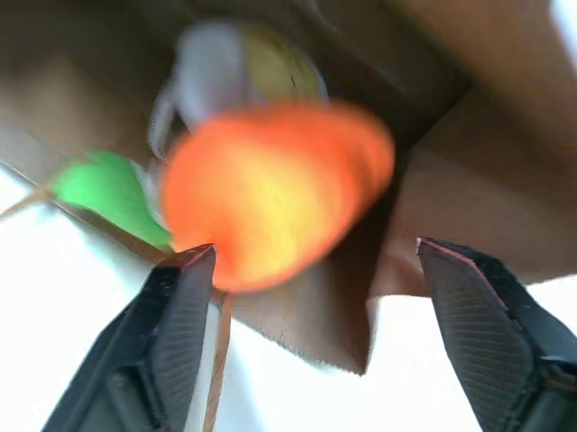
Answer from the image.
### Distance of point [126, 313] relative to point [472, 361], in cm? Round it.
Approximately 7 centimetres.

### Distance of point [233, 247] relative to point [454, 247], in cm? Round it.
Approximately 6 centimetres.

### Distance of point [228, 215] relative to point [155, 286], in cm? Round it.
Approximately 4 centimetres.

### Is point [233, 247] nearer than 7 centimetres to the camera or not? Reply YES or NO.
NO.

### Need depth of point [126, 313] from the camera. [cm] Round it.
Approximately 7 centimetres.

